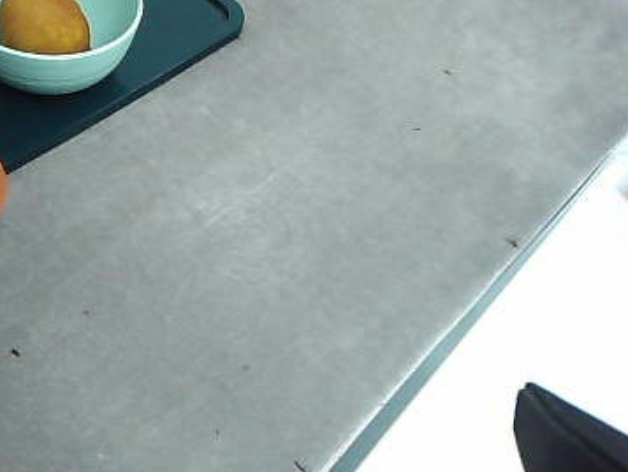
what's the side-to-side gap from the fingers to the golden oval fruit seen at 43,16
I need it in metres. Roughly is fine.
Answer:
Left 0.11 metres
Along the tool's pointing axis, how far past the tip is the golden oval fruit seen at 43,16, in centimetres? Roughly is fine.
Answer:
41 centimetres
